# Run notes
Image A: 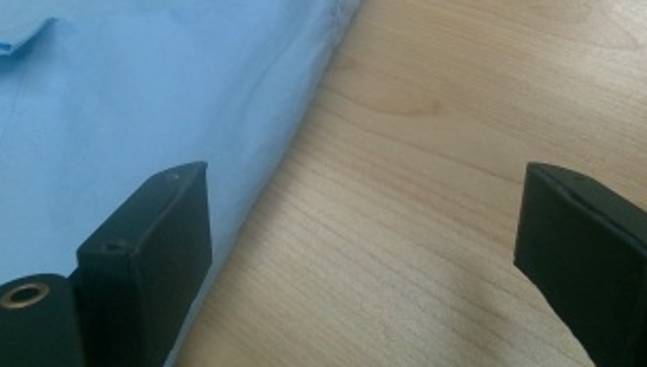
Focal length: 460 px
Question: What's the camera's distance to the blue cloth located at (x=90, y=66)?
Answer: 15.3 centimeters

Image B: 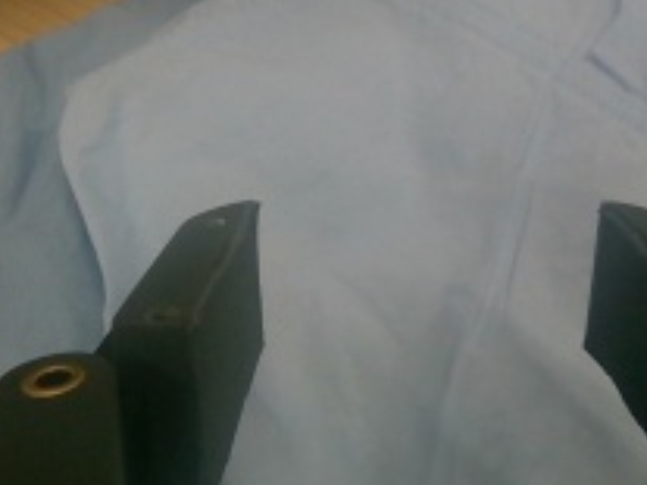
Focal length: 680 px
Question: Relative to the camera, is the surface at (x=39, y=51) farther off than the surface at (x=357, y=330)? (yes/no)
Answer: Yes

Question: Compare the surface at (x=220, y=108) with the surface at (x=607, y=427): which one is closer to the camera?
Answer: The surface at (x=607, y=427)

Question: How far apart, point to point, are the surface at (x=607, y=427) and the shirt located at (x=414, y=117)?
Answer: 7.9 centimeters

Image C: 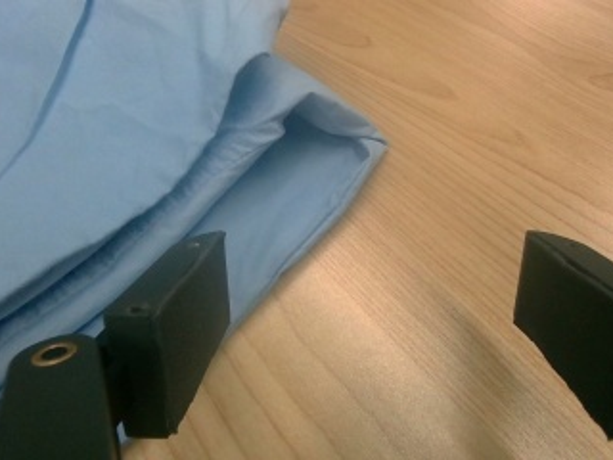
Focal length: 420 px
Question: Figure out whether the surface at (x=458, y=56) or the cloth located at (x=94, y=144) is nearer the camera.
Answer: The cloth located at (x=94, y=144)

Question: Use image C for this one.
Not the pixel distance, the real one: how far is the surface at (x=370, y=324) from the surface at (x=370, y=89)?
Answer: 10.4 centimeters

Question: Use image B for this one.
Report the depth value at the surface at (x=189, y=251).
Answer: 8.5 centimeters

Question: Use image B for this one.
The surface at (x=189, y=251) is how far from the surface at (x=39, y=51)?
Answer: 12.5 centimeters

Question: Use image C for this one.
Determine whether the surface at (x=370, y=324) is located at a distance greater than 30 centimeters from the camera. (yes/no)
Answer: No

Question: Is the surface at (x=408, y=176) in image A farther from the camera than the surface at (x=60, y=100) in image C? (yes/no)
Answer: No

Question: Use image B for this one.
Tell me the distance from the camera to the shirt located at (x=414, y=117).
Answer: 15.7 centimeters

